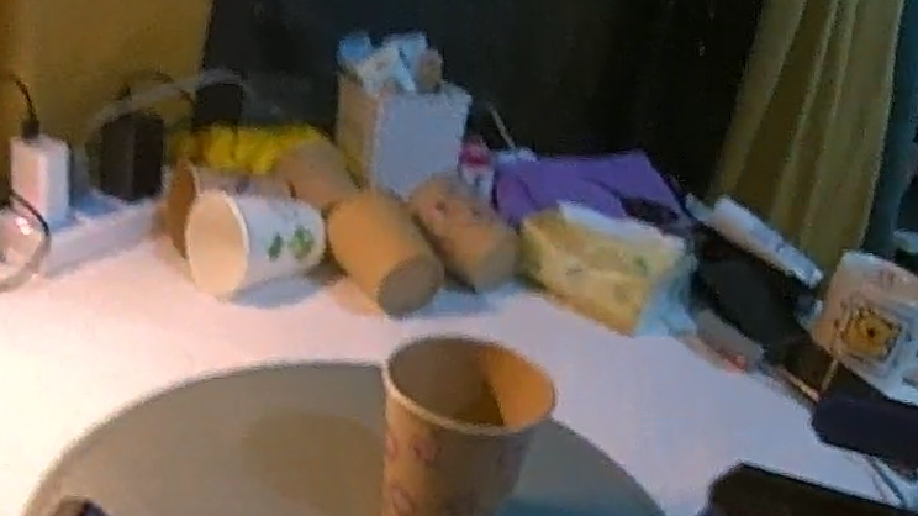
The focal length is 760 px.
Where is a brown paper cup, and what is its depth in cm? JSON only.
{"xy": [457, 466], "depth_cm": 30.3}
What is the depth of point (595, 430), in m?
0.456
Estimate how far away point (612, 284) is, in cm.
56.4
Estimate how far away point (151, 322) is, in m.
0.484
